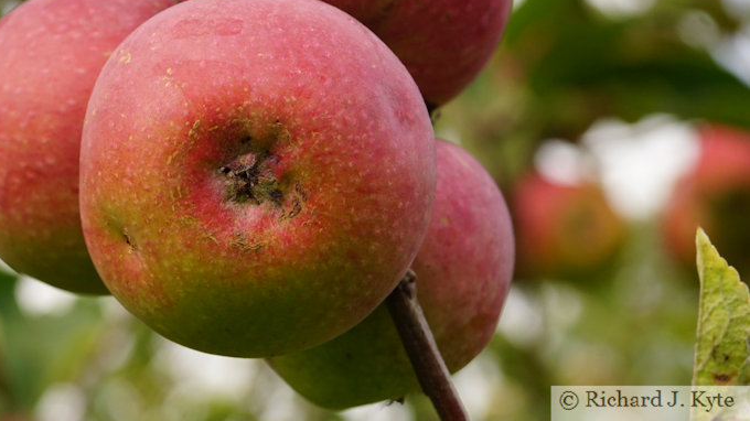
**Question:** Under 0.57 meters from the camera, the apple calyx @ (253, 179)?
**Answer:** Yes

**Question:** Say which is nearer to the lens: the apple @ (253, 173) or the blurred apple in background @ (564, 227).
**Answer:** The apple

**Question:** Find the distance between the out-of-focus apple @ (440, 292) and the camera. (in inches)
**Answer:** Roughly 15.3 inches

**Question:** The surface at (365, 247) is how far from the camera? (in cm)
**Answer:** Roughly 33.1 centimeters

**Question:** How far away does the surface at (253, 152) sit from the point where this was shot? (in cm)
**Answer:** Roughly 33.6 centimeters

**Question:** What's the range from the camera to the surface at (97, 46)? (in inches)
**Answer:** Roughly 15.4 inches

